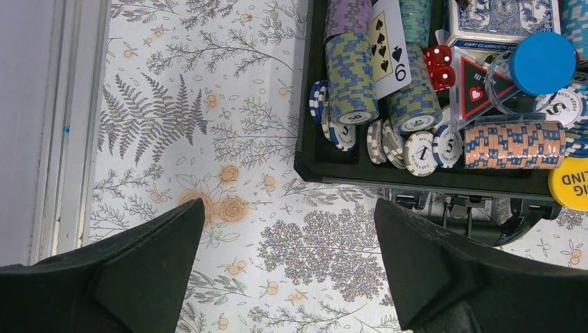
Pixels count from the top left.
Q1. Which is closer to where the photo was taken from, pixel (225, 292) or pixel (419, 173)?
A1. pixel (419, 173)

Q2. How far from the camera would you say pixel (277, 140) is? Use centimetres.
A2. 32.3

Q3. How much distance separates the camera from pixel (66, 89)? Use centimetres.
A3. 34.9

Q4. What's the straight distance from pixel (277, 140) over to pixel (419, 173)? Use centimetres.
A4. 14.7

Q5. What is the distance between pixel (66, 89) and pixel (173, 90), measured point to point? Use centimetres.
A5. 14.0

